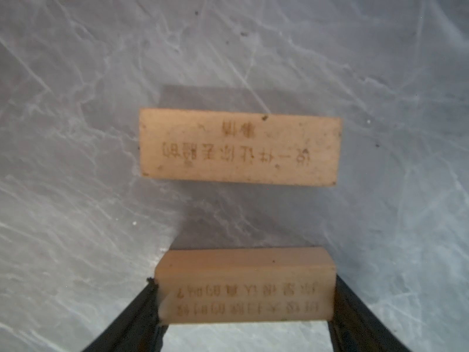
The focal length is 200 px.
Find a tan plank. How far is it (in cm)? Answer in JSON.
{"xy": [205, 145], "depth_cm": 7.3}
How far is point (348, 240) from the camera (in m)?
0.095
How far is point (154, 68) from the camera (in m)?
0.083
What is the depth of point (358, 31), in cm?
8.1
